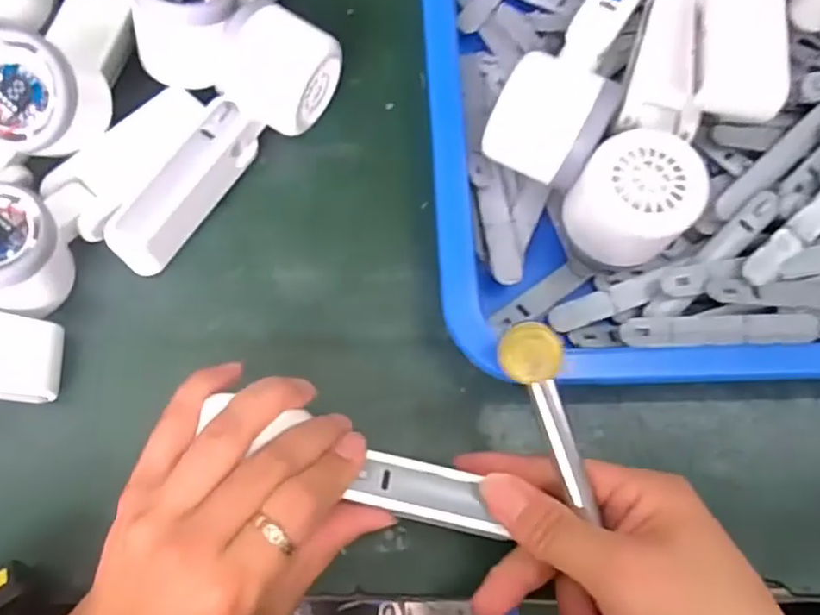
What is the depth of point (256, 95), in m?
0.321
